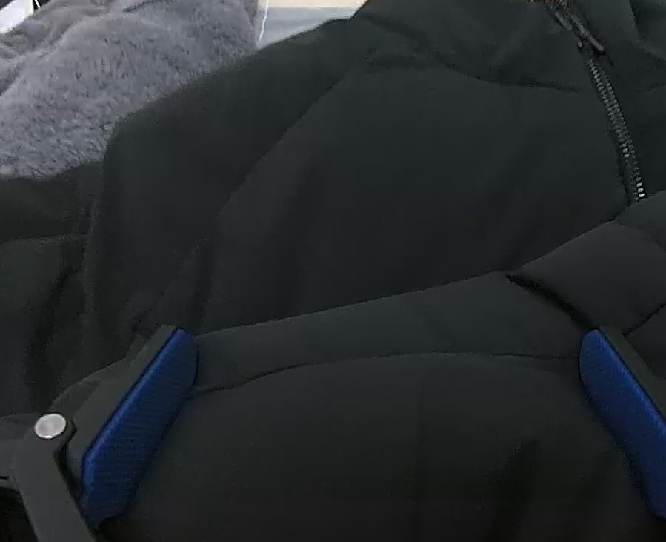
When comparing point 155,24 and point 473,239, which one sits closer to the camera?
point 473,239

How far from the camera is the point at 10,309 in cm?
14.0

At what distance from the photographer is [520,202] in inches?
5.30

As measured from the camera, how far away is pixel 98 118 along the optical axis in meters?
0.21

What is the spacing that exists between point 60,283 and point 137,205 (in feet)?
0.14

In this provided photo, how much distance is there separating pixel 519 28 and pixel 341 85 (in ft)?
0.28

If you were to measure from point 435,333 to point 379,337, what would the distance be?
1.4 cm

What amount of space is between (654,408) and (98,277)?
166 millimetres

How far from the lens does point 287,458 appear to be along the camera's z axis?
0.09 m

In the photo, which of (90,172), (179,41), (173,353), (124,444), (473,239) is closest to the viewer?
(124,444)

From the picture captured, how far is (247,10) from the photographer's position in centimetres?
31.1

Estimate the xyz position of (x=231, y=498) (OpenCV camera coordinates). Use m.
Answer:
(-0.022, 0.047, 0.084)

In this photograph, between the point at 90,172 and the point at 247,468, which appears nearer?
the point at 247,468

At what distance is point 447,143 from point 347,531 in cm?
12.0

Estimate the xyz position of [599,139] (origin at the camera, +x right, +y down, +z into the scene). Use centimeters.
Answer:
(9.7, -4.6, 14.1)

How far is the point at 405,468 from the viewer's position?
0.09 meters

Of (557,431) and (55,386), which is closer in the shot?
(557,431)

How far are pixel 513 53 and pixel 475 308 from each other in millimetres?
114

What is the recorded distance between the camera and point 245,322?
140 millimetres

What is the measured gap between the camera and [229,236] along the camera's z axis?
0.15m

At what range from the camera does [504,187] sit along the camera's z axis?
5.40 inches

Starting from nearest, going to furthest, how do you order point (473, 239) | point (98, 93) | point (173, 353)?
point (173, 353), point (473, 239), point (98, 93)

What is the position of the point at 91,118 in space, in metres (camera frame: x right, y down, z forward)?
(-0.128, -0.073, 0.205)
